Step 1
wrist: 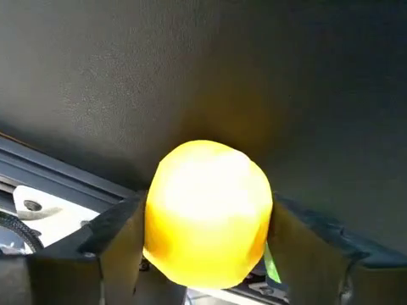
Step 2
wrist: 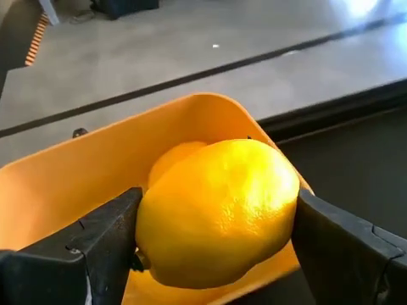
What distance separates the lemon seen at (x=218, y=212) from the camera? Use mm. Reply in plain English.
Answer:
As far as I can tell, the lemon seen at (x=218, y=212) is 86 millimeters from the camera.
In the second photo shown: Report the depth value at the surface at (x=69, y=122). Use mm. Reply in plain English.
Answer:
Measured from the camera, the surface at (x=69, y=122) is 1513 millimeters away.
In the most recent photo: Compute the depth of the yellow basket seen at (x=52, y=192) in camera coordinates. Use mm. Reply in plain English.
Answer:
The depth of the yellow basket seen at (x=52, y=192) is 222 millimeters.
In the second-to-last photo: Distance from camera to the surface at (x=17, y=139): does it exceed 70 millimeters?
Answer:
yep
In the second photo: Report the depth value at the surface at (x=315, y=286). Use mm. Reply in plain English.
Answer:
Looking through the camera, the surface at (x=315, y=286) is about 80 millimeters away.
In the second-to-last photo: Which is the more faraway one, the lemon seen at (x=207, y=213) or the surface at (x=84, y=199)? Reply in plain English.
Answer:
Of the lemon seen at (x=207, y=213) and the surface at (x=84, y=199), the more remote from the camera is the surface at (x=84, y=199).
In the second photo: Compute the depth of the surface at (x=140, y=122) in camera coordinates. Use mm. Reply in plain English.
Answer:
The z-distance from the camera to the surface at (x=140, y=122) is 217 millimeters.
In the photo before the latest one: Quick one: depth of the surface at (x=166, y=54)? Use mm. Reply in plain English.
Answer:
The surface at (x=166, y=54) is at a depth of 86 millimeters.
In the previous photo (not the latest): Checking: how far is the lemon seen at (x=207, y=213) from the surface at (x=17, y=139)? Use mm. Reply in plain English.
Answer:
The estimated distance from the surface at (x=17, y=139) to the lemon seen at (x=207, y=213) is 113 millimeters.
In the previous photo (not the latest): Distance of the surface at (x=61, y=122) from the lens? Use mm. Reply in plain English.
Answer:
The estimated depth of the surface at (x=61, y=122) from the camera is 121 millimeters.
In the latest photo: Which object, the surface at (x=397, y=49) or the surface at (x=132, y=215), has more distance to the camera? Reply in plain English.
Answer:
When the surface at (x=397, y=49) and the surface at (x=132, y=215) are compared by camera distance, the farther is the surface at (x=397, y=49).
